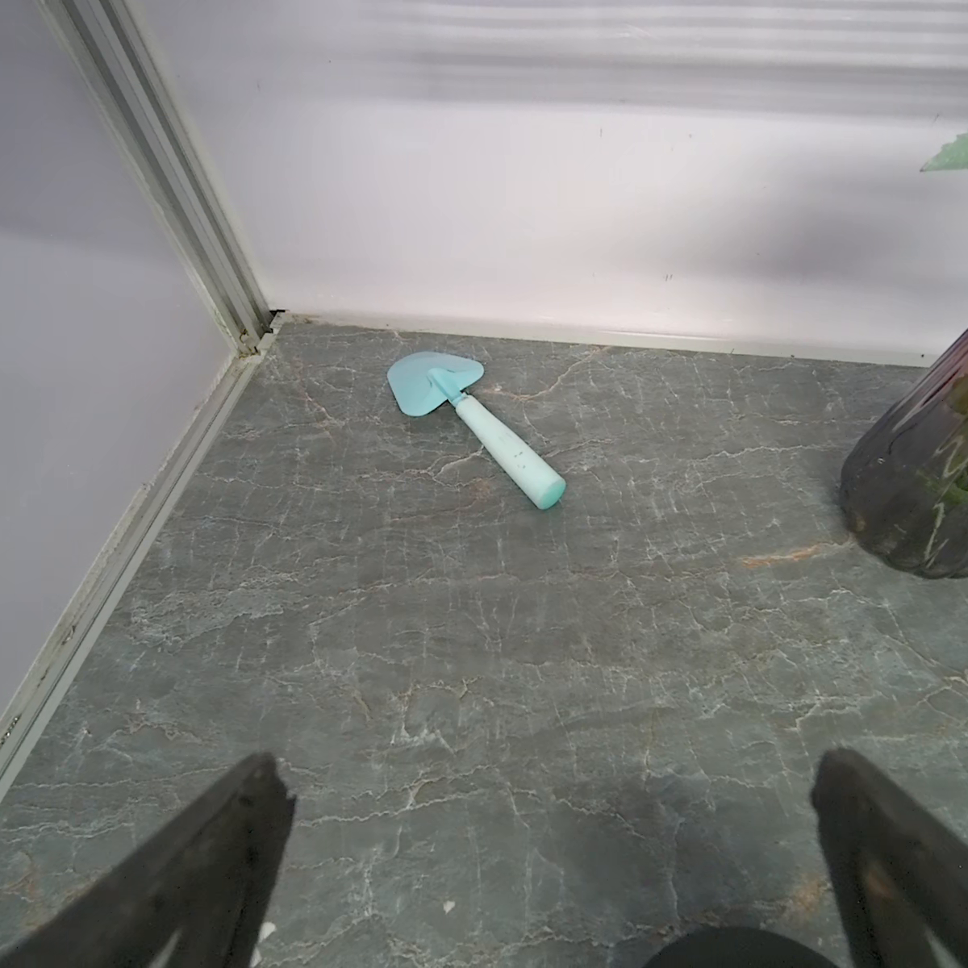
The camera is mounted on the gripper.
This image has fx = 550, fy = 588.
**gap between jaw tips and the small teal trowel in centimeters? Leave out the unit.**
36.4

